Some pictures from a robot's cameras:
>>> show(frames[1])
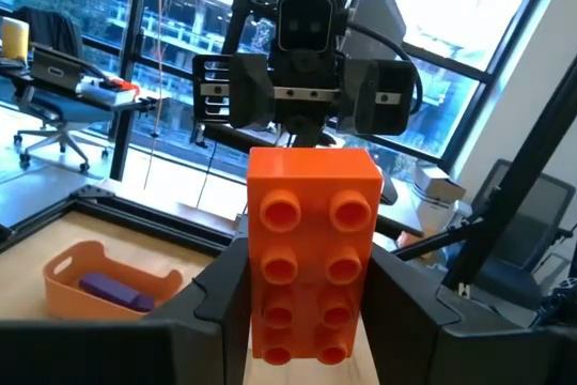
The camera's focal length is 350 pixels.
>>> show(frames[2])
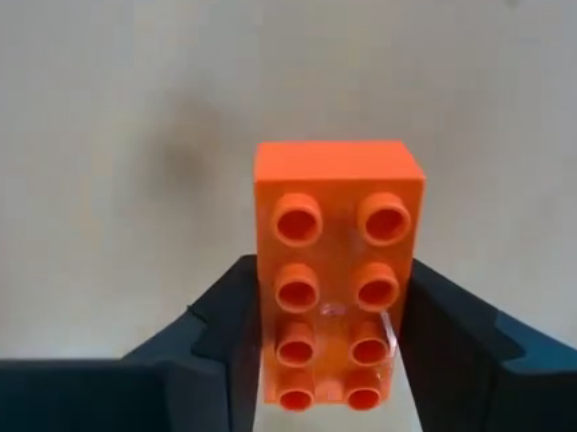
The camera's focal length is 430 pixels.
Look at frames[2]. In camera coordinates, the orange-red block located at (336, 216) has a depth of 81 mm.
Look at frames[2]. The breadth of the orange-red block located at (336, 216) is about 30 mm.
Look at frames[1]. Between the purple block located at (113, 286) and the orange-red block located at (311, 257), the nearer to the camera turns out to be the orange-red block.
